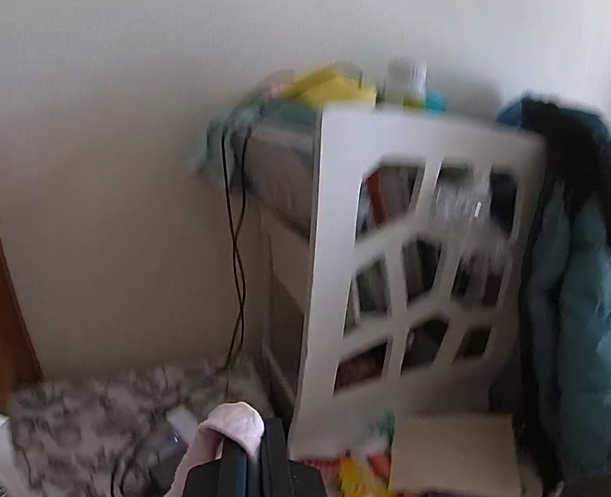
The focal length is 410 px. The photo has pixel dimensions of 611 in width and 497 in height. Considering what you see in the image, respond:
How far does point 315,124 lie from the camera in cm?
38.4

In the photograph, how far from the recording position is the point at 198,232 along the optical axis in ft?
2.070

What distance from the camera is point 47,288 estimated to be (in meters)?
0.570

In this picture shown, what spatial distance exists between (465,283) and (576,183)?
21.8 centimetres

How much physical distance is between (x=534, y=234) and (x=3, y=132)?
0.735m

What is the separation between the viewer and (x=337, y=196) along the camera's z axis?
0.389 meters

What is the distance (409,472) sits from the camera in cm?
46.3

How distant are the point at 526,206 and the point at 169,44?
20.79 inches

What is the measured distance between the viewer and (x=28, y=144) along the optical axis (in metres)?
0.485

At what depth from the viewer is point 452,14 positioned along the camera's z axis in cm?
63.5

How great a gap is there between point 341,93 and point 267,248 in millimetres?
321

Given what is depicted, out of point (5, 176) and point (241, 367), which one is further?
point (241, 367)

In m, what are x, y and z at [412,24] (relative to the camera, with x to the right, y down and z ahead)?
(0.194, -0.391, 0.621)

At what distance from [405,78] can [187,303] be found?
48.9 cm

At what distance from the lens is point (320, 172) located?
372mm

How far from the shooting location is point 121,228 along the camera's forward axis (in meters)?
0.584

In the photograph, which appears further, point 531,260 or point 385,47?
point 385,47

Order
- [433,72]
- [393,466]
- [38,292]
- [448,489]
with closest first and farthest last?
[448,489] → [393,466] → [38,292] → [433,72]

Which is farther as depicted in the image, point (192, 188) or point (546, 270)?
point (192, 188)

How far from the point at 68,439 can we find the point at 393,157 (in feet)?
1.911

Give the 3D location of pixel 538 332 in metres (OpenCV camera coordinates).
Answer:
(0.287, 0.087, 0.434)

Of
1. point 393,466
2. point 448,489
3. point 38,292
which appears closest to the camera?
point 448,489

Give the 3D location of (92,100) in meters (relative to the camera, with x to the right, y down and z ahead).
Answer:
(-0.289, -0.222, 0.500)
